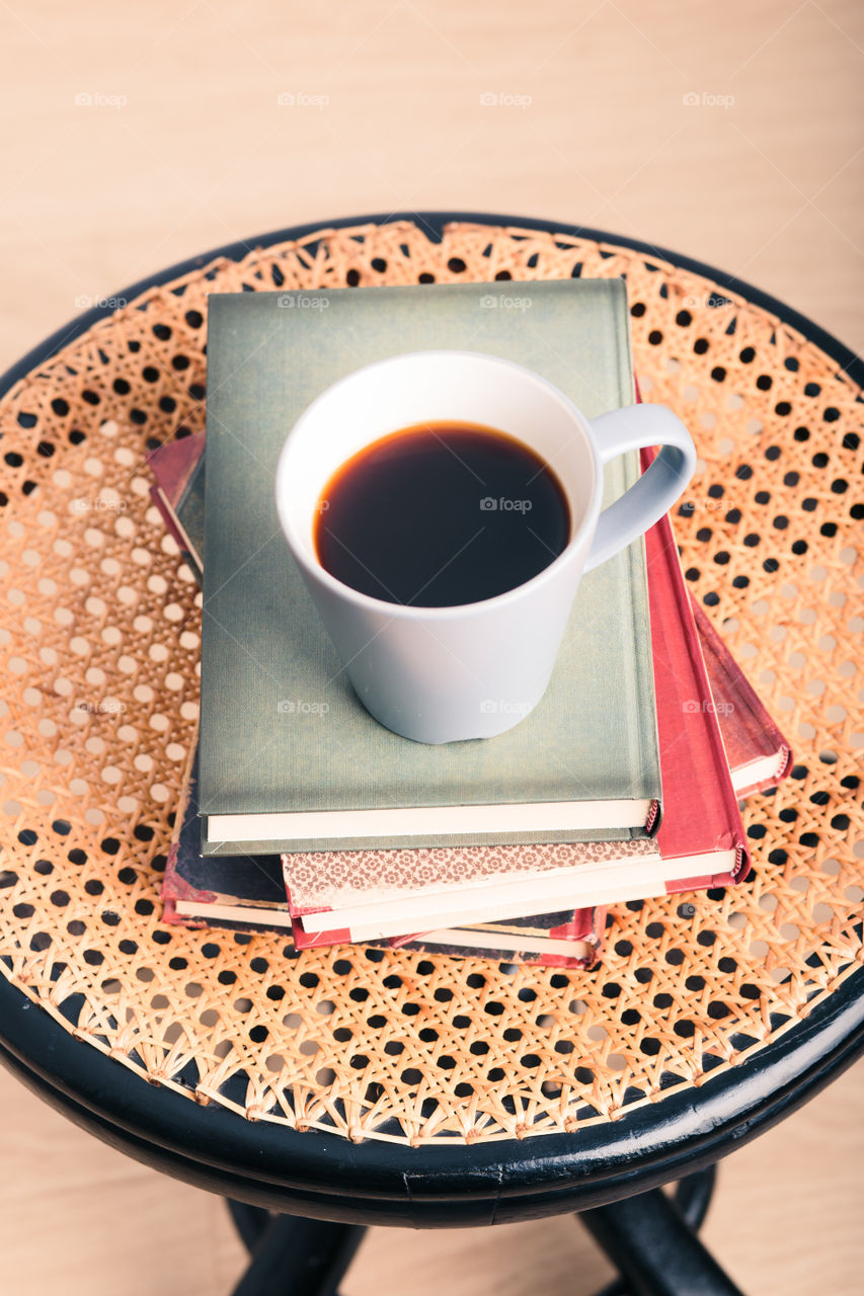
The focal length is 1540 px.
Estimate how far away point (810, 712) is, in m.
0.533
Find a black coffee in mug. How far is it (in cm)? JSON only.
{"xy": [442, 514], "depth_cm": 44.4}
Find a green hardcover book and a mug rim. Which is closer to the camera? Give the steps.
Green hardcover book: at (286, 646), depth ≈ 47.6 cm
Mug rim: at (454, 606), depth ≈ 40.7 cm
Compare the depths: 40.7 < 47.6
Closer to the camera: mug rim
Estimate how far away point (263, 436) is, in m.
0.503
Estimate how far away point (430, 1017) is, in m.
0.482
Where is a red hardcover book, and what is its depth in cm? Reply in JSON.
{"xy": [720, 666], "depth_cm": 51.5}
